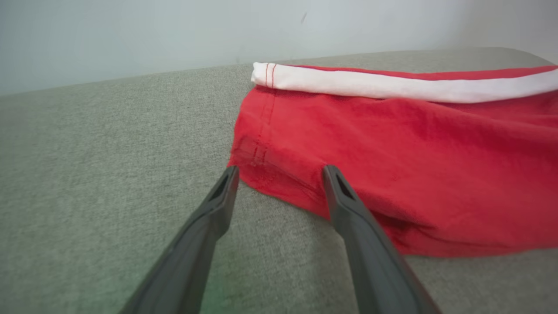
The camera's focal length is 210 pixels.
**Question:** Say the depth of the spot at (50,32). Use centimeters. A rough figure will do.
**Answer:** 24

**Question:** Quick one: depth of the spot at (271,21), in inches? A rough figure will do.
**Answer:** 13

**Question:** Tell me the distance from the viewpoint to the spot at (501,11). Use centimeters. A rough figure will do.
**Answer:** 45

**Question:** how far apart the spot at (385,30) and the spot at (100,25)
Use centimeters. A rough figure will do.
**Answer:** 47

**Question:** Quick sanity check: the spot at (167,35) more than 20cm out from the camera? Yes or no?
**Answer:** yes

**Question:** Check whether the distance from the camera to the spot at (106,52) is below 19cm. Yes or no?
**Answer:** no

